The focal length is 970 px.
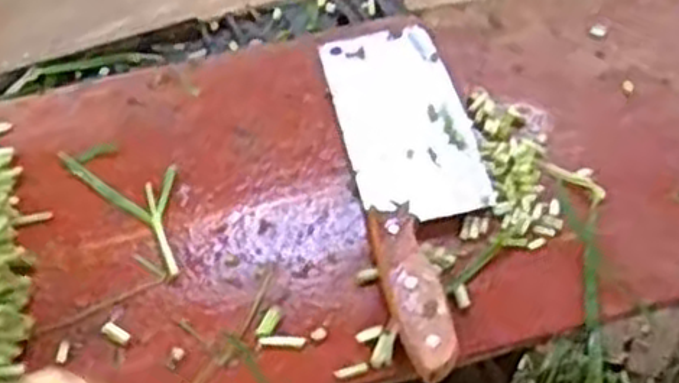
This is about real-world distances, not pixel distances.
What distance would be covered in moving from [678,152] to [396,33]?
21.2 centimetres

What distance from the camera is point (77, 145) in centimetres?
65.6

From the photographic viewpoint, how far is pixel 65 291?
58.4cm

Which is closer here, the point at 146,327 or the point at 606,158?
the point at 146,327

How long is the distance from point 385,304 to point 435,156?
0.377 ft

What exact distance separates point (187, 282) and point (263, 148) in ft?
0.370

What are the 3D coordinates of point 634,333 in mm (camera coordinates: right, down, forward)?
(291, 140, 969)

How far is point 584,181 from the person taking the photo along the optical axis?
0.628 m

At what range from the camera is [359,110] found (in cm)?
66.5

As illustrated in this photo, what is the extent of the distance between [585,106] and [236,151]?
9.72 inches

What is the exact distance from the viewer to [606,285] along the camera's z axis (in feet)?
1.981

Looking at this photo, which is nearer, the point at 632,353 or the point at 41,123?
the point at 41,123

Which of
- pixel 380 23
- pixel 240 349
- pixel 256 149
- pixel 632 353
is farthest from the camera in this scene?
pixel 632 353

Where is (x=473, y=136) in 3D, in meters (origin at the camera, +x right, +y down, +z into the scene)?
(0.088, -0.036, 0.644)

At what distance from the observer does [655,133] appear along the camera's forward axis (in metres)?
0.677

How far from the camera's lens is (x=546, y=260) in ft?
1.975

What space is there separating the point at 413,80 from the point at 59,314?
28.5 cm

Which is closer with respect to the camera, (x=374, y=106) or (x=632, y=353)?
(x=374, y=106)

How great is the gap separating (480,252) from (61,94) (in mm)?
317

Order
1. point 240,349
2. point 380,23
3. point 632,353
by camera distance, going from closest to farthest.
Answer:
point 240,349 → point 380,23 → point 632,353

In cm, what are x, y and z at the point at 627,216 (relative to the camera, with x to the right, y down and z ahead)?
(18.8, 1.6, 64.3)

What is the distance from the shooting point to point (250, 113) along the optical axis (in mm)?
671

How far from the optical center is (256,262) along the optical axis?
1.955ft
